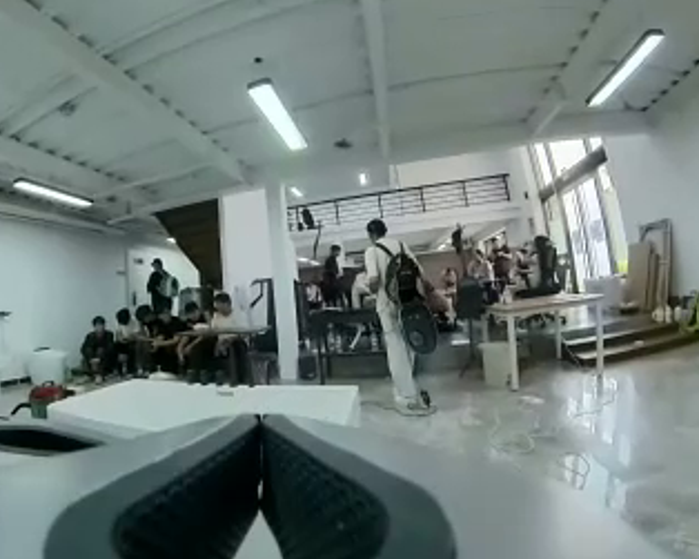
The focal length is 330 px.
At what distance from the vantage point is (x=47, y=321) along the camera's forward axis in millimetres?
3778

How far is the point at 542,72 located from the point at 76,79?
4.253 meters

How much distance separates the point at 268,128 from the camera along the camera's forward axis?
3354 millimetres

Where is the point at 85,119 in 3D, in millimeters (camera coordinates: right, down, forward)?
(-2414, -1509, 2301)

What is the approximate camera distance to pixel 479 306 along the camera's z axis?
3.806m

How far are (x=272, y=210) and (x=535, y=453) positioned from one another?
12.258 ft

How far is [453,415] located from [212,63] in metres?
3.405

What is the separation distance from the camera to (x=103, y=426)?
3.748 ft

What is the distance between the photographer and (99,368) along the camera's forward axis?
3.844m

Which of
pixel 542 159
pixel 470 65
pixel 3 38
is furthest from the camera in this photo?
pixel 542 159

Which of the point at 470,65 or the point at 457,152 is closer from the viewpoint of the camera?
the point at 470,65

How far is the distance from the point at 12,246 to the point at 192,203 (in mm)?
2804

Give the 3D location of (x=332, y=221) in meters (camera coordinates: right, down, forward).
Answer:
(-0.274, -1.013, 5.905)

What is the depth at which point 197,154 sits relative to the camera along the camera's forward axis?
3.529 metres

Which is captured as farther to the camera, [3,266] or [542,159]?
[542,159]

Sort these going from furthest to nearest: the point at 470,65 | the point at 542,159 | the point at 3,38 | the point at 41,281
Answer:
the point at 542,159 → the point at 41,281 → the point at 470,65 → the point at 3,38

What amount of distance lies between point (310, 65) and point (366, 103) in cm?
87.9

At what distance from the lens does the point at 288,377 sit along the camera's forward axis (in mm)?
4344

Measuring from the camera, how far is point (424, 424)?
8.548 feet

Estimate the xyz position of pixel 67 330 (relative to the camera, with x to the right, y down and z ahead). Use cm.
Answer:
(-435.0, 93.5, 412.3)

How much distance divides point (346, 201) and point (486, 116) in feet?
9.295

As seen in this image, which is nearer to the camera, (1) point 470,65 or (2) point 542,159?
(1) point 470,65

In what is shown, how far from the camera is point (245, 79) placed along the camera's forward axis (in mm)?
2450
